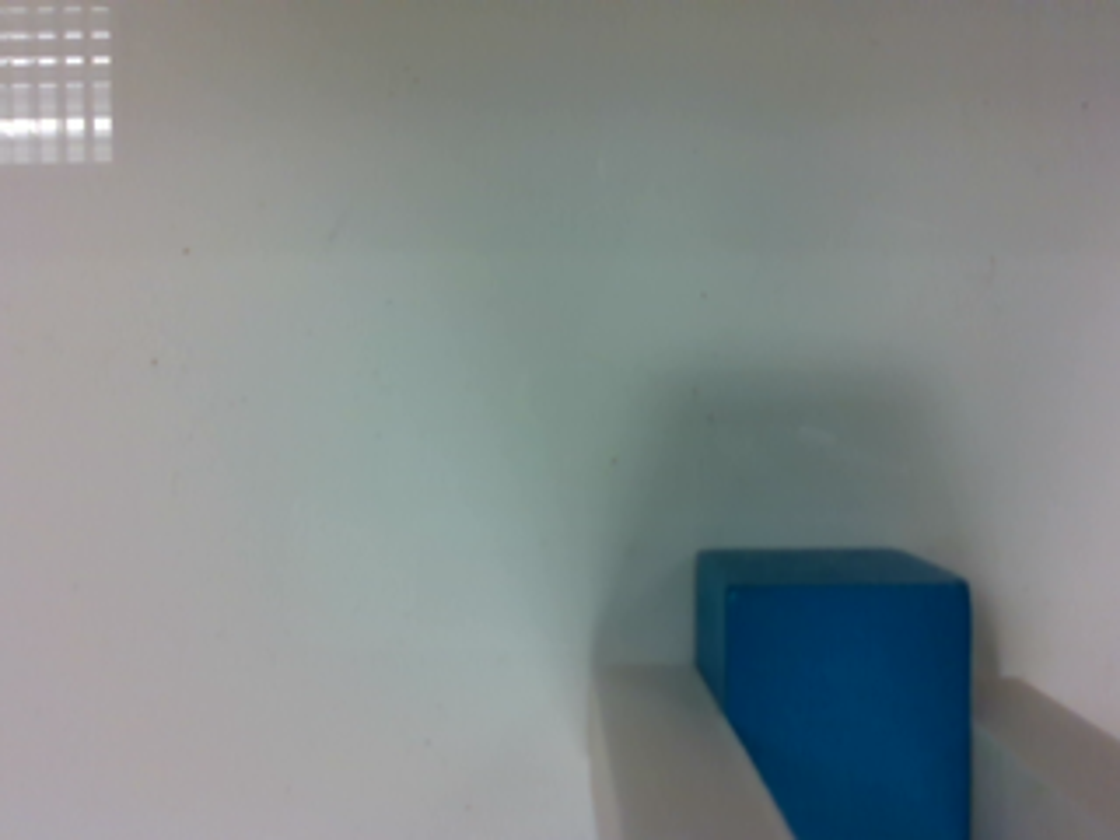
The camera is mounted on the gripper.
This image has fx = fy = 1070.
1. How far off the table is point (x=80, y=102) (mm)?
0 mm
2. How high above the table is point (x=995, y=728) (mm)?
44 mm
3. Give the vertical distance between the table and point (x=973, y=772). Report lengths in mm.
52 mm
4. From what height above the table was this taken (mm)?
412 mm
